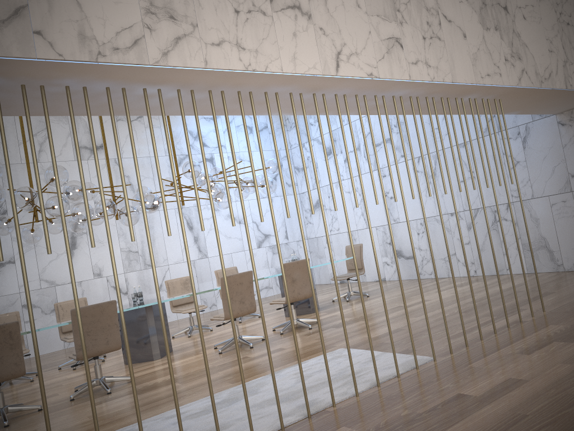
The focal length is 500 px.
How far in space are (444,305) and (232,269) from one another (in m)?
4.22

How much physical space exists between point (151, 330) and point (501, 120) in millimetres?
6704

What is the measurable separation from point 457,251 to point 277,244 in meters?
6.89

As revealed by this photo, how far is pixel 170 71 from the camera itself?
3.19 meters

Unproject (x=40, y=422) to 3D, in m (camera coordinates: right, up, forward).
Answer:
(-2.40, -2.01, 4.83)

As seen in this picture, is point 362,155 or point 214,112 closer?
point 214,112

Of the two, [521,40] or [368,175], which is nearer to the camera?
[521,40]

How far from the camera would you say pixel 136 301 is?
7.13 m

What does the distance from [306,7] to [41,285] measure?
824 cm

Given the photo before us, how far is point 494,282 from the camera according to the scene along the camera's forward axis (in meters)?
8.25

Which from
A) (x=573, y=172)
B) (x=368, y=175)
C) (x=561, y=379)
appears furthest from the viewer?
(x=368, y=175)

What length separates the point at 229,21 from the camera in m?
3.40

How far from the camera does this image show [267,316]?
912 centimetres

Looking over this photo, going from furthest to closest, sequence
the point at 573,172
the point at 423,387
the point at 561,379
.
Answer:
the point at 573,172, the point at 423,387, the point at 561,379

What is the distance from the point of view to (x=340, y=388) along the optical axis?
13.4 ft

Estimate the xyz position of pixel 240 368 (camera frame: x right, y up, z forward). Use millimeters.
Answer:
(-317, -1034, 3365)

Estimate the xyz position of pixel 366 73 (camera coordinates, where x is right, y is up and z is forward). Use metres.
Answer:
(0.65, 1.17, 4.10)

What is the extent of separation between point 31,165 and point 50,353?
3699mm

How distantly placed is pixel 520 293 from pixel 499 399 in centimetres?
403

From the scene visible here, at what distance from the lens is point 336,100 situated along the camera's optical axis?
167 inches

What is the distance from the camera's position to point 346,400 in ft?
12.6

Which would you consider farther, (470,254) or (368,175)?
(368,175)

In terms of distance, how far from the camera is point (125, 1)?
118 inches
